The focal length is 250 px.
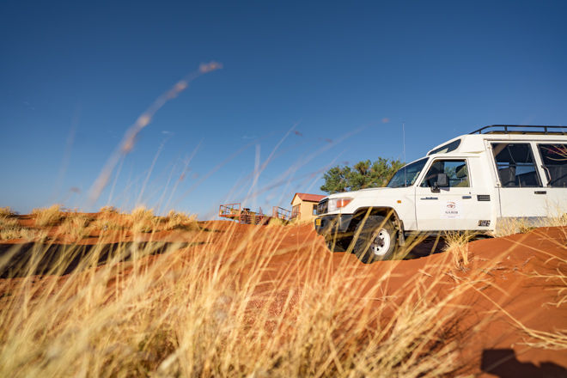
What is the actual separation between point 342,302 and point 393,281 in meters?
2.04

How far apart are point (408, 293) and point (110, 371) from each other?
2748 millimetres

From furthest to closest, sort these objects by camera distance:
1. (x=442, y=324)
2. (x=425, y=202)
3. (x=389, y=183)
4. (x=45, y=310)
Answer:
1. (x=389, y=183)
2. (x=425, y=202)
3. (x=442, y=324)
4. (x=45, y=310)

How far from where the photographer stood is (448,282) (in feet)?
9.09

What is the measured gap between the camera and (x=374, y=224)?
444cm

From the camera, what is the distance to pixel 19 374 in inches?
41.9

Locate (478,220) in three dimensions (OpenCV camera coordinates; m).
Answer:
(3.69, 0.59, 4.69)

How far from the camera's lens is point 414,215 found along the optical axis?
4.65 m

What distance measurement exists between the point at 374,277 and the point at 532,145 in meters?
4.51

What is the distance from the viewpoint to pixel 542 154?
16.3ft

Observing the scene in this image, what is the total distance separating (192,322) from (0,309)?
292 cm

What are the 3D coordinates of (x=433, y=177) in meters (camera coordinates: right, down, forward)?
(2.96, -0.23, 4.89)

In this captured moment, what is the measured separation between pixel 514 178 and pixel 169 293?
6.46m

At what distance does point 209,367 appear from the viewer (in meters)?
1.25

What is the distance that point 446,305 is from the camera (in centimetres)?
219

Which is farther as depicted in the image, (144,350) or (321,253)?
(321,253)

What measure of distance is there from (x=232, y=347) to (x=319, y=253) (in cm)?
518

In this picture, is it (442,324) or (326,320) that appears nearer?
(326,320)

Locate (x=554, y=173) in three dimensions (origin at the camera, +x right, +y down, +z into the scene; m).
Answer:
(5.49, -0.32, 5.02)

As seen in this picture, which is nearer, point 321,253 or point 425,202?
point 425,202

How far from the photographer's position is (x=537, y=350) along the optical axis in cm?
151

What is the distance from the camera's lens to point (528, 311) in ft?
6.26

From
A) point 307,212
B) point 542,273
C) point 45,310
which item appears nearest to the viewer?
point 45,310
